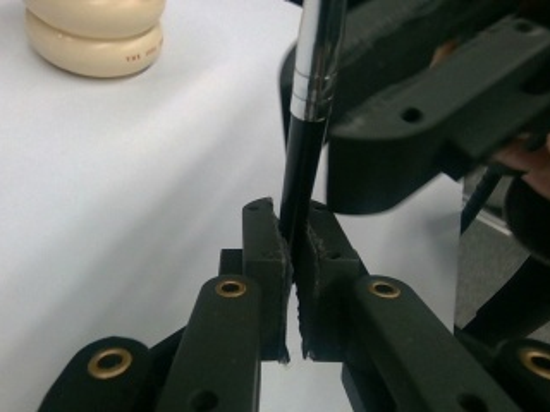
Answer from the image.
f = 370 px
[request] what's the real distance the point at 210,206 to the point at 124,59
(A) 5 inches
(B) 11 inches
[reply] A
[request] Depth to the point at 210,206, please.
(A) 9 inches
(B) 5 inches
[reply] A
[request] In the actual world, the point at 85,90 is how far from the point at 241,174?
(A) 4 inches
(B) 3 inches
(C) 5 inches
(D) 7 inches
[reply] C
[request] how far between the point at 146,304 and the point at 220,105
(A) 13 inches
(B) 7 inches
(C) 24 inches
(D) 45 inches
[reply] B
